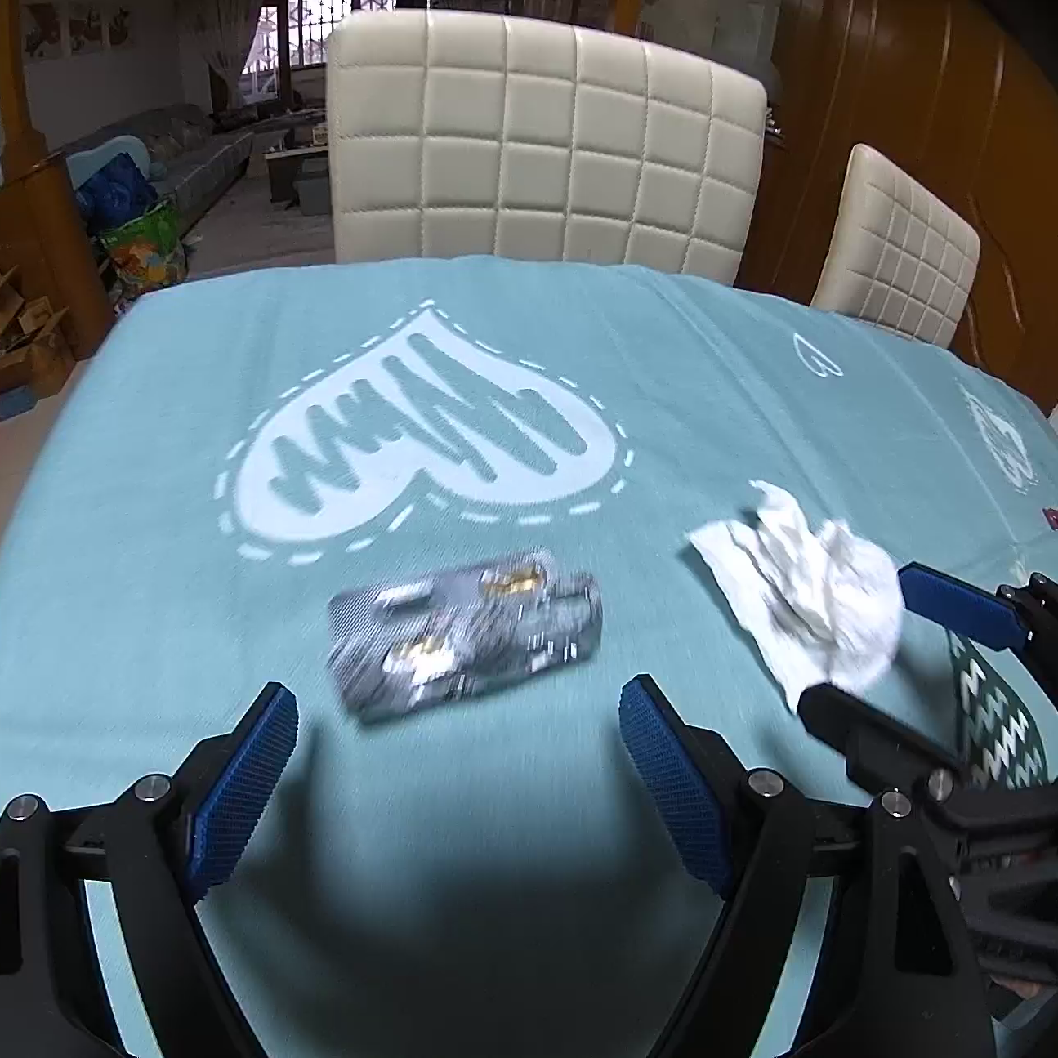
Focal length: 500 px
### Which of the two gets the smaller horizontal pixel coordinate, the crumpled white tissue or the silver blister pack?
The silver blister pack

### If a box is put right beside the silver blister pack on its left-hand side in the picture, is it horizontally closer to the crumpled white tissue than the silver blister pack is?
No

